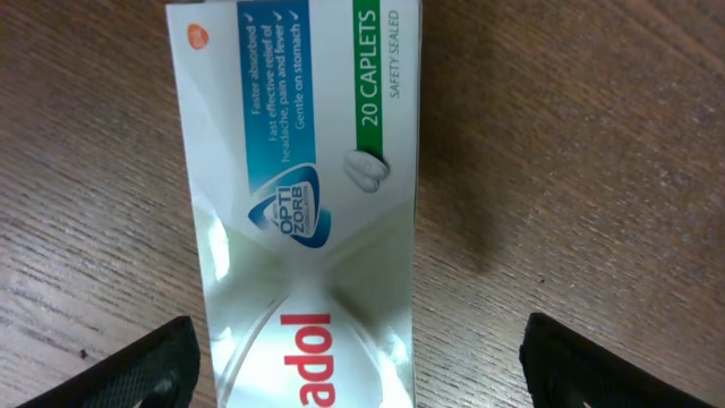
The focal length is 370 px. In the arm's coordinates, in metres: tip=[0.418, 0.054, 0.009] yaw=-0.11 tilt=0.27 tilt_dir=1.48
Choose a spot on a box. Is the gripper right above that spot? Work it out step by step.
Box: at (296, 69)
Spot straight below the gripper: (360, 335)
Error right in the image ≈ -0.012 m
Error up in the image ≈ 0.063 m
Image right, in the arm's axes = (cos(yaw), sin(yaw)) = (cos(-0.11), sin(-0.11)) = (0.994, -0.110)
Image up, in the arm's axes = (-sin(yaw), cos(yaw)) = (0.110, 0.994)
Move = error right × image right + error up × image up = -0.012 × (0.994, -0.110) + 0.063 × (0.110, 0.994) = (-0.005, 0.064) m
Target = tip + move = (0.418, 0.054) + (-0.005, 0.064) = (0.413, 0.118) m
Length of the move = √((-0.005)² + 0.064²) = 0.064 m
Lined up (within 0.02 m)? 0.064 ≥ 0.02, so no
